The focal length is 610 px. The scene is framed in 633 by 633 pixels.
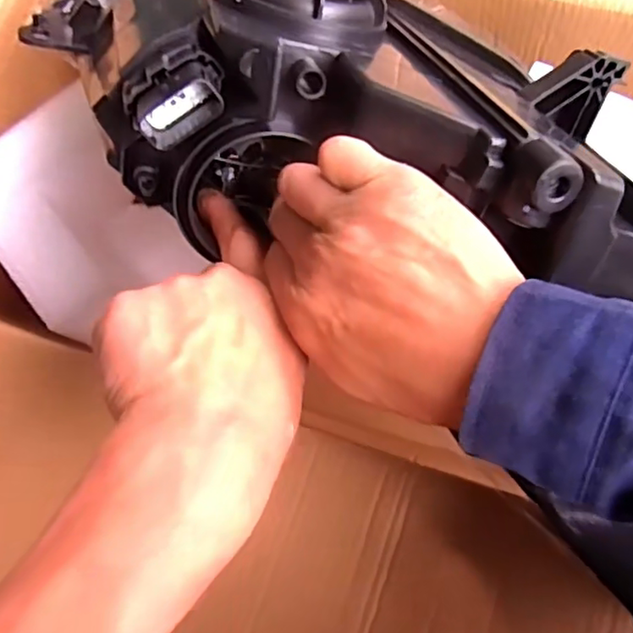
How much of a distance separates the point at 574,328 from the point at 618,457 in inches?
1.65

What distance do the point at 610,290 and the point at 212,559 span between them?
0.219 meters

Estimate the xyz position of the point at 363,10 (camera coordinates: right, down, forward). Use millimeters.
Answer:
(25, -152, 301)

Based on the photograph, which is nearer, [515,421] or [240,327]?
[515,421]

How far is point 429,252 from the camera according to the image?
0.222m

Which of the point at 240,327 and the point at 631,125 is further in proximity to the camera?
the point at 631,125

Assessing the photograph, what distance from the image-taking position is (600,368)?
180 mm

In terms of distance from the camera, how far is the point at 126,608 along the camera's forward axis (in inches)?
7.83

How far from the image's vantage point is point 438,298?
8.49 inches

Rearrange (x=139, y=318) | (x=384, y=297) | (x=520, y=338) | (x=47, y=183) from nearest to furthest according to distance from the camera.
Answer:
(x=520, y=338), (x=384, y=297), (x=139, y=318), (x=47, y=183)

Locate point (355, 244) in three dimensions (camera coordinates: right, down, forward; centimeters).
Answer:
(1.6, -2.7, 23.2)

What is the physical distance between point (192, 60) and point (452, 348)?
174mm

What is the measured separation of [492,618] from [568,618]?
4.3cm

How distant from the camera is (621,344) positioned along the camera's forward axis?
0.180m

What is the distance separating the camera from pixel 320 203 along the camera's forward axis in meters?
0.247

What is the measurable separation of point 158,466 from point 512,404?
0.120 m

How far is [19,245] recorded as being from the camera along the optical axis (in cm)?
47.2

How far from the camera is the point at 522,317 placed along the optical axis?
197 mm

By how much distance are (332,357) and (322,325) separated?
0.014 meters

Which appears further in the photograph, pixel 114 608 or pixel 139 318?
pixel 139 318

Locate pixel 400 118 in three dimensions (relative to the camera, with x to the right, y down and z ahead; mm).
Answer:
(36, -82, 250)

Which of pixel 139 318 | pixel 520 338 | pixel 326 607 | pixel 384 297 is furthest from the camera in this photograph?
pixel 326 607

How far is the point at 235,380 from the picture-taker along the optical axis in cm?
24.4
